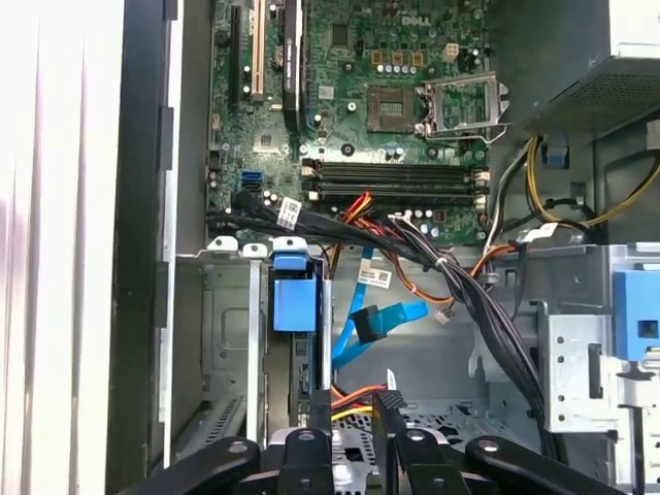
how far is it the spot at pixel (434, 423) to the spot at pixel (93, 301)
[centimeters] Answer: approx 31.2 centimeters
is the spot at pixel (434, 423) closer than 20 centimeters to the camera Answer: no
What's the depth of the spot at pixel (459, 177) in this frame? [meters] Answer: Roughly 0.354 meters.
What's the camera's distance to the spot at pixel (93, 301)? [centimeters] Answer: Approximately 35.8 centimeters.
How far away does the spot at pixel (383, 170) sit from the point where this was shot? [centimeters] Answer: I'd say 35.2 centimeters.
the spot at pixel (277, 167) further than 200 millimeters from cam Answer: yes
